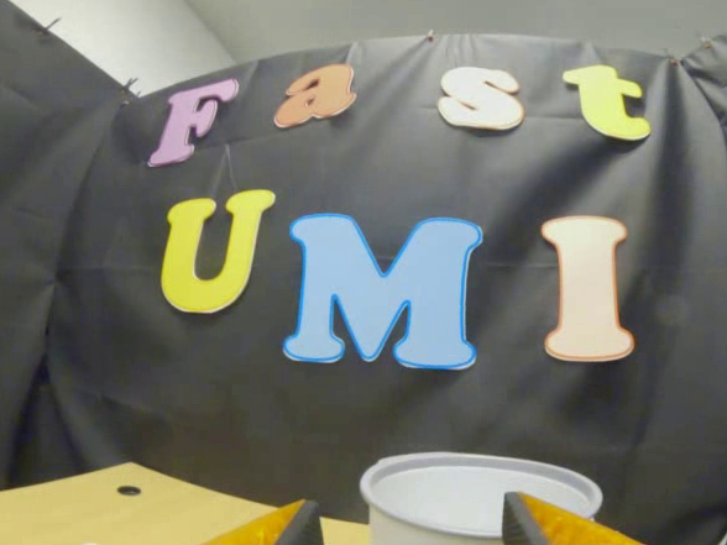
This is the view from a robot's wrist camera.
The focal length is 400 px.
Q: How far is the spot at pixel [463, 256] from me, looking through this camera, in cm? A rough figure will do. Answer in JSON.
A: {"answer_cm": 82}
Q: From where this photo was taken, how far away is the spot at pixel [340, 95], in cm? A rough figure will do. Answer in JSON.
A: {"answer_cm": 107}
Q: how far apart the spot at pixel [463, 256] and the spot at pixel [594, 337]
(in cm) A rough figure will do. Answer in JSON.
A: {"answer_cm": 34}
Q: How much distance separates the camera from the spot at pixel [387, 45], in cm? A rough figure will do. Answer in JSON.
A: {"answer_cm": 110}
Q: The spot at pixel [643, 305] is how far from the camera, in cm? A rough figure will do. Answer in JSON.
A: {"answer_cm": 69}
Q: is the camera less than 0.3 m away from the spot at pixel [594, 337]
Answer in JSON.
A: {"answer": false}
